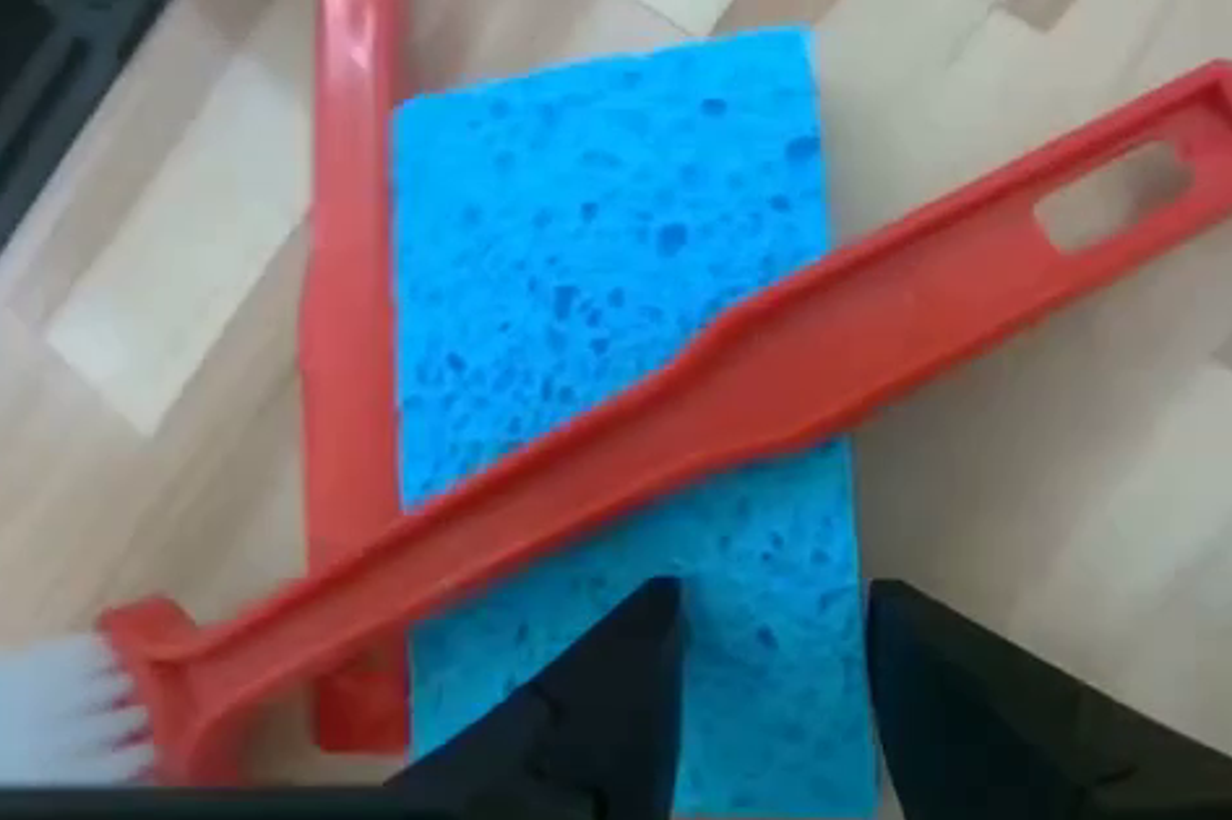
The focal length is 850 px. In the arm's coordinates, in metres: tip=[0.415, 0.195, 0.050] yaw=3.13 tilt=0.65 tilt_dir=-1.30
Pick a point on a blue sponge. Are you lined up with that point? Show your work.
Blue sponge: pixel (618, 308)
Where the gripper would land if it went straight down: (776, 609)
Error right in the image ~ -0.019 m
Error up in the image ~ 0.039 m
Image right, in the arm's axes = (cos(yaw), sin(yaw)) = (cos(3.13), sin(3.13)) = (-1.000, 0.012)
Image up, in the arm's axes = (-sin(yaw), cos(yaw)) = (-0.012, -1.000)
Move = error right * image right + error up * image up = -0.019 * (-1.000, 0.012) + 0.039 * (-0.012, -1.000) = (0.019, -0.039) m
Target = tip + move = (0.415, 0.195) + (0.019, -0.039) = (0.434, 0.156) m
Distance to move = sqrt(0.019**2 + (-0.039)**2) = 0.043 m
Lined up (within 0.02 m)? 0.043 >= 0.02, so no
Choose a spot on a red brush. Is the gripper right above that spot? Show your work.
Red brush: pixel (722, 425)
Where the gripper would land if it went straight down: (776, 609)
Error right in the image ~ -0.005 m
Error up in the image ~ 0.022 m
Image right, in the arm's axes = (cos(yaw), sin(yaw)) = (cos(3.13), sin(3.13)) = (-1.000, 0.012)
Image up, in the arm's axes = (-sin(yaw), cos(yaw)) = (-0.012, -1.000)
Move = error right * image right + error up * image up = -0.005 * (-1.000, 0.012) + 0.022 * (-0.012, -1.000) = (0.005, -0.022) m
Target = tip + move = (0.415, 0.195) + (0.005, -0.022) = (0.420, 0.173) m
Distance to move = sqrt(0.005**2 + (-0.022)**2) = 0.023 m
Lined up (within 0.02 m)? 0.023 >= 0.02, so no
